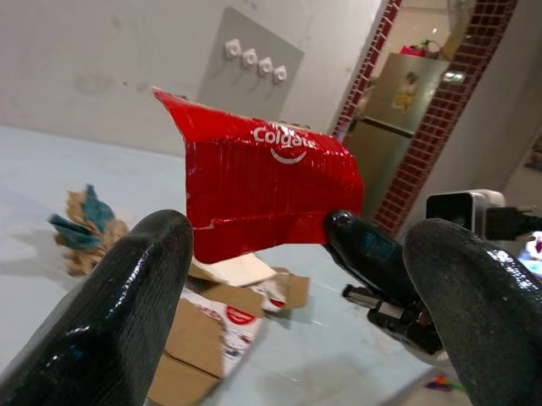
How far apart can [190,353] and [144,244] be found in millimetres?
253

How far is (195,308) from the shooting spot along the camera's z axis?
34.5 centimetres

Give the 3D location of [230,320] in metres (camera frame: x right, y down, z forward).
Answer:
(-0.045, 0.120, 0.349)

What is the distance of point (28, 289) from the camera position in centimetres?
30.1

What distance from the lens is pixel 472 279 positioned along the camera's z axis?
0.237 feet

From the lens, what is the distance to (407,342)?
0.212 meters

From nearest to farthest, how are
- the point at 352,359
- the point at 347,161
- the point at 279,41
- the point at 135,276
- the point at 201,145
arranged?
the point at 135,276 → the point at 201,145 → the point at 347,161 → the point at 352,359 → the point at 279,41

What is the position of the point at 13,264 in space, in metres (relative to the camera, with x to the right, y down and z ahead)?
(-0.251, 0.057, 0.322)

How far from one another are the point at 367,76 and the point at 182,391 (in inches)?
46.80

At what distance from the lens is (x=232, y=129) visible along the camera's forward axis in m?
0.160

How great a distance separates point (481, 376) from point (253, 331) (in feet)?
0.979

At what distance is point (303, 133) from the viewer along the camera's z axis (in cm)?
19.2

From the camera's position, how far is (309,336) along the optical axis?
40.5 cm

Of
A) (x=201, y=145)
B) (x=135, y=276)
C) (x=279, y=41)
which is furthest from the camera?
(x=279, y=41)

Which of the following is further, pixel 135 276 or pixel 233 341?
pixel 233 341

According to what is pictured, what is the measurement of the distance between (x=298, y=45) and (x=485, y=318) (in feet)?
3.506

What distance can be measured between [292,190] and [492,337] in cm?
12.9

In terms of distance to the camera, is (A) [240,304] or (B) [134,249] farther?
(A) [240,304]

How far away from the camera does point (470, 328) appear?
7.3 centimetres

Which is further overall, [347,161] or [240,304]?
[240,304]

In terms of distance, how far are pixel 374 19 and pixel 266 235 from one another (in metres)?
1.198

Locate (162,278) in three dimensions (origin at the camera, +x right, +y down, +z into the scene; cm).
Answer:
(-2.5, 1.6, 7.5)

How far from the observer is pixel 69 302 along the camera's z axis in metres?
0.060
